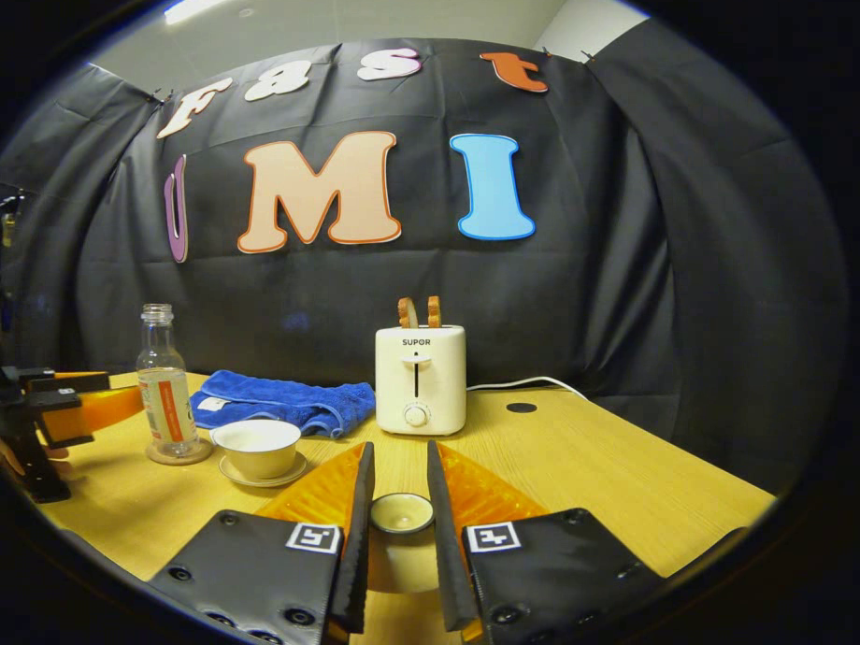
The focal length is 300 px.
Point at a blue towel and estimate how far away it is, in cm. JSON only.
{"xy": [322, 409], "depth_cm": 41.1}
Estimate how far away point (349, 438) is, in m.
0.389
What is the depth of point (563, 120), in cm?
54.0
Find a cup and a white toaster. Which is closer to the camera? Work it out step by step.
Cup: pixel (256, 440), depth ≈ 25.5 cm
White toaster: pixel (422, 351), depth ≈ 38.3 cm
Comparison: 25.5 < 38.3
Closer to the camera: cup
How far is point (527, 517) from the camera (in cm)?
6.8
